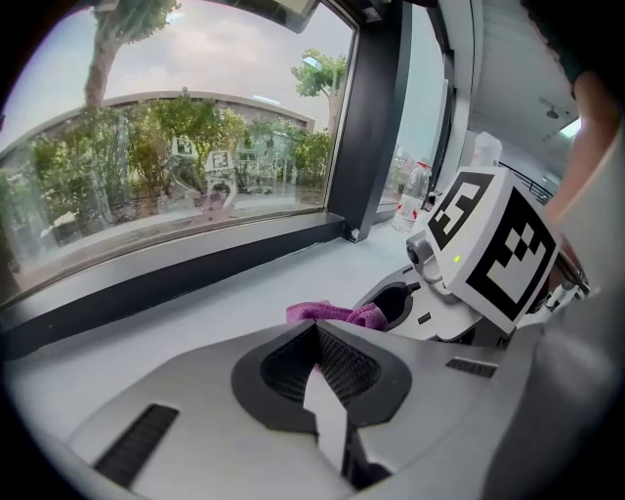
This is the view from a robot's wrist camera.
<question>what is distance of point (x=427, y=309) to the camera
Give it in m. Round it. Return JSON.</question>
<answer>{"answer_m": 0.09}</answer>
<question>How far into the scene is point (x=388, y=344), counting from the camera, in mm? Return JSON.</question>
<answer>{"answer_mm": 64}</answer>
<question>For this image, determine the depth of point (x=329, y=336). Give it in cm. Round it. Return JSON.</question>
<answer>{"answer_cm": 8}</answer>
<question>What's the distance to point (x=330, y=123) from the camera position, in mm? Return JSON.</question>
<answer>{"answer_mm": 297}</answer>
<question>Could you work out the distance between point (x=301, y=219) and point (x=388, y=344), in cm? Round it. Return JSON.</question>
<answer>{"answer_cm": 29}</answer>
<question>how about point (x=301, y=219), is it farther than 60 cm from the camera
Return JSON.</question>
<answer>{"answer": false}</answer>
